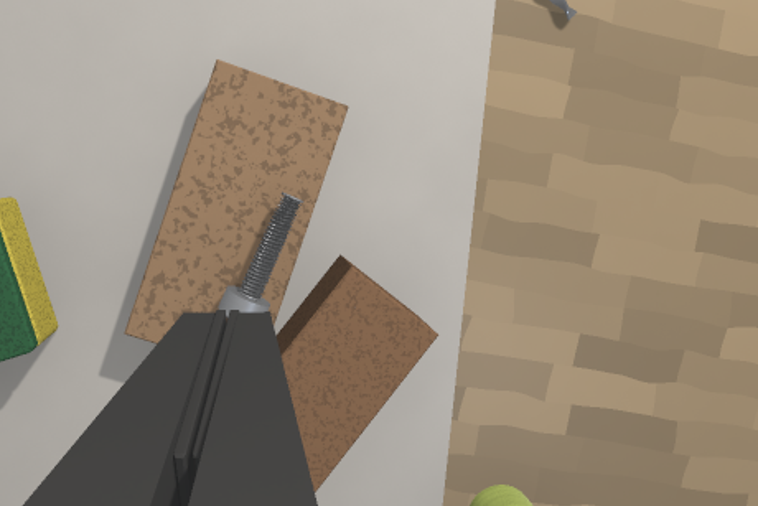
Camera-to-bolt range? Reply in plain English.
The bolt has a depth from the camera of 9.3 inches.

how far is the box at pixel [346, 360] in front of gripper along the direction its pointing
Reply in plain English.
In the gripper's forward direction, the gap from the tips to the box at pixel [346, 360] measures 3.7 inches.

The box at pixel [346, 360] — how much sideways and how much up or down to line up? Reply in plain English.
Pointing the fingers straight at the box at pixel [346, 360] calls for a shift of 1.2 inches to the right and 3.0 inches down.

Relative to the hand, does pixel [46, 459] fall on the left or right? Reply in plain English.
To bring the tool in line with pixel [46, 459], nudge it left.

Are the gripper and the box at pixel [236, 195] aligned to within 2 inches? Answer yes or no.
yes

